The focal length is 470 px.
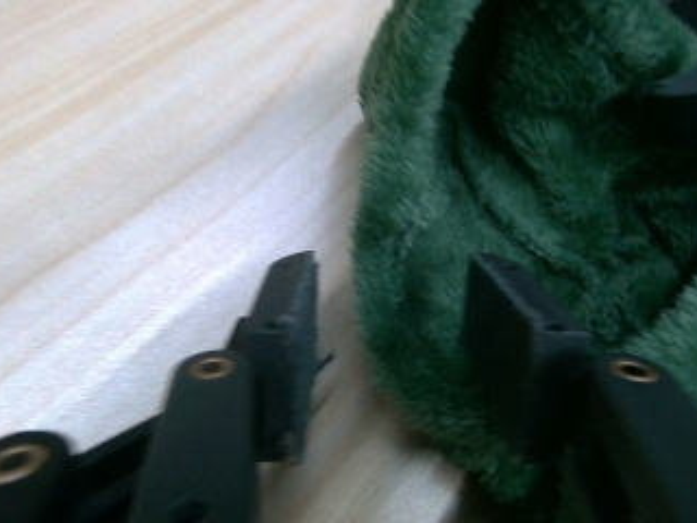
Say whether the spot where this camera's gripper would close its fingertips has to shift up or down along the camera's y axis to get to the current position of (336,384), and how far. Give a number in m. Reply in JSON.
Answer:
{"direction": "down", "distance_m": 0.024}

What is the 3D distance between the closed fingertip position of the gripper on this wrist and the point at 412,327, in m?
0.01

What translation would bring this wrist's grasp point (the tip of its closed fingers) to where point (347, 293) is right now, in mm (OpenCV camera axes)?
(-11, 2, 14)

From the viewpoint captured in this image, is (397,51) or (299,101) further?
(299,101)

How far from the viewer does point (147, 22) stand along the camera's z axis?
0.487 ft

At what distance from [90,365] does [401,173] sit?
0.265ft

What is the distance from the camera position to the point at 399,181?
0.289 ft

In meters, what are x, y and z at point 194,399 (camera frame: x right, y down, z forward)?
(-0.020, 0.018, 0.062)

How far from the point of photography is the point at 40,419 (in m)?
0.10

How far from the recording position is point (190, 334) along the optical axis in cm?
11.3

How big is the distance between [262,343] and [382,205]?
34mm

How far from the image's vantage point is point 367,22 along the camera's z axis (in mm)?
171

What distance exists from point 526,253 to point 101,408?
0.12 m

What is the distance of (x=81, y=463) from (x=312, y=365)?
0.130 feet

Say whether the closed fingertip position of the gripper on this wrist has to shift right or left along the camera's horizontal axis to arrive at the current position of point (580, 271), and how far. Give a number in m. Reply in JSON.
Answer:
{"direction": "right", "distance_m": 0.056}

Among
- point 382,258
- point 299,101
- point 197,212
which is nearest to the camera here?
point 382,258

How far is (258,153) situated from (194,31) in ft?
0.17

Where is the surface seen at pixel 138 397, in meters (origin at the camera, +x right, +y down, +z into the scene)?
(-0.047, 0.030, 0.105)

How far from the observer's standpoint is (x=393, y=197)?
0.287ft

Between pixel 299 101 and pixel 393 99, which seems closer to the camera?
pixel 393 99

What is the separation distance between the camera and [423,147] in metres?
0.09

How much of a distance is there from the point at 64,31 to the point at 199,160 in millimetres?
59

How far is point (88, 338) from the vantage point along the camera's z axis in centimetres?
10.8

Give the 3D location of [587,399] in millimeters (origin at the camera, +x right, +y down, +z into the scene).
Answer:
(35, 20, 68)

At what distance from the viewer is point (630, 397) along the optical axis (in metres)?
0.06

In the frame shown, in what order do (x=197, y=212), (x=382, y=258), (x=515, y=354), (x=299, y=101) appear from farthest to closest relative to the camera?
(x=299, y=101), (x=197, y=212), (x=382, y=258), (x=515, y=354)

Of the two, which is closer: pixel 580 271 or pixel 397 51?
pixel 397 51
